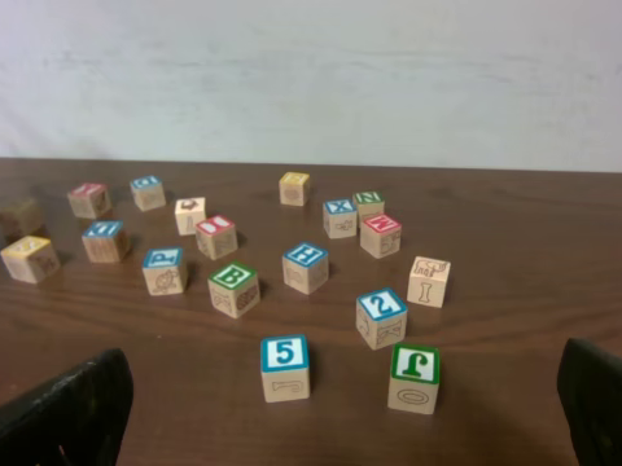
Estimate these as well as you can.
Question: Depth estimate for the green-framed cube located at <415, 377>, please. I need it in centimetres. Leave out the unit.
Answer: 26

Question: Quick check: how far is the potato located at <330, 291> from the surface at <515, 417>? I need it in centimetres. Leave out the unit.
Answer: not visible

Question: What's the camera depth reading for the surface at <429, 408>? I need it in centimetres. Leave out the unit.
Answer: 26

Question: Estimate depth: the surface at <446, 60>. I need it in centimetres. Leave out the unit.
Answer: 52

